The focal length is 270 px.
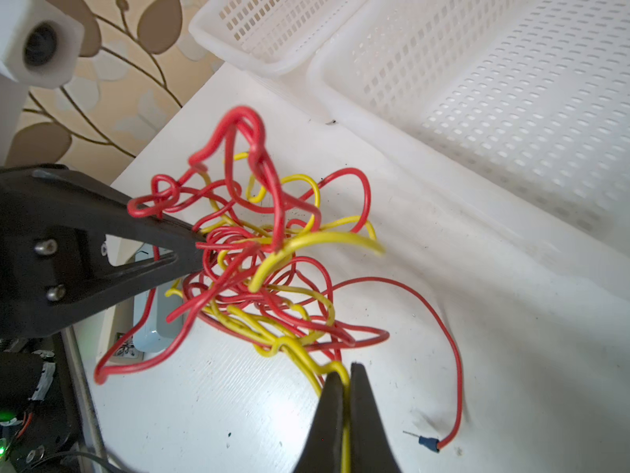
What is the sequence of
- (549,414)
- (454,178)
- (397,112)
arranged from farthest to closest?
(397,112)
(549,414)
(454,178)

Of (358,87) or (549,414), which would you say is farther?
(358,87)

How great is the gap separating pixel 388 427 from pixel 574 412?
4.45 inches

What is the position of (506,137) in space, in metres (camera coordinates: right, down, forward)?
(0.173, -0.084, 0.218)

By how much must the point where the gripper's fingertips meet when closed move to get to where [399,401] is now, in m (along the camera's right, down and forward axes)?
(0.050, 0.062, 0.091)

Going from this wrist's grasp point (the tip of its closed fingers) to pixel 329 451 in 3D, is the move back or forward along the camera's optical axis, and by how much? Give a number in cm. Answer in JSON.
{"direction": "back", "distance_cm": 3.4}

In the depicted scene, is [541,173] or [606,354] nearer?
[606,354]

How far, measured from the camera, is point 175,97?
22.78 inches

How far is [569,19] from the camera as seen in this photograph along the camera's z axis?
9.21 inches

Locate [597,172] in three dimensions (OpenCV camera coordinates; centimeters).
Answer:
(21.5, -4.6, 17.5)

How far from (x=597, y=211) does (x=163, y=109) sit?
0.69 meters

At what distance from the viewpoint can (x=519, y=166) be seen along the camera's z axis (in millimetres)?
204

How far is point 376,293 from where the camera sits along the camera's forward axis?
0.730ft

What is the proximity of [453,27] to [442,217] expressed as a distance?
0.597 feet

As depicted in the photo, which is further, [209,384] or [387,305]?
[209,384]

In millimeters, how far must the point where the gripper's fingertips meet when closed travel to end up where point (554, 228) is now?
99

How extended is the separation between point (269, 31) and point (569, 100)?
0.41 meters

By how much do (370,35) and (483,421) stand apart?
0.28 meters

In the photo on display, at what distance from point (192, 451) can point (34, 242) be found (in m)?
0.20

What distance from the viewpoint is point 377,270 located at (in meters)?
0.23

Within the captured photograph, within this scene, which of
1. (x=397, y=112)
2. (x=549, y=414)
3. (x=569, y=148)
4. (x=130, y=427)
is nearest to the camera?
(x=549, y=414)

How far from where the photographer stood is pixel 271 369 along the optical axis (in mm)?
240

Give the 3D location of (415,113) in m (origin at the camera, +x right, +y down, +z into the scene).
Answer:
(0.107, -0.122, 0.266)

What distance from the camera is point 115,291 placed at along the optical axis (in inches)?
5.73

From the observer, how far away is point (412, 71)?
248mm

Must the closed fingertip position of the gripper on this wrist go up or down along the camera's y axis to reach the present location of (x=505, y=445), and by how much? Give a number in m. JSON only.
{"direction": "down", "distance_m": 0.071}

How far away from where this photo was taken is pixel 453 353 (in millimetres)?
181
